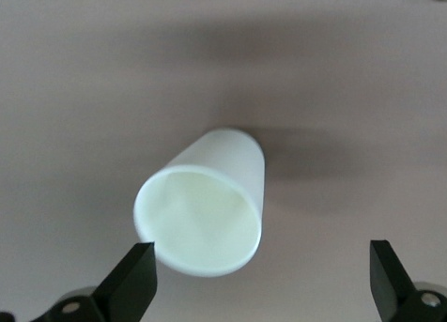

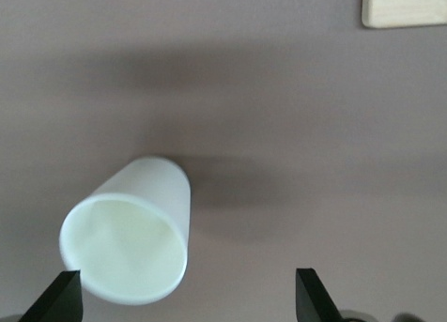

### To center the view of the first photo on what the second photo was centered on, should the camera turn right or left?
Right.

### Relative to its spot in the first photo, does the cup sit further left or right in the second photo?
Left.

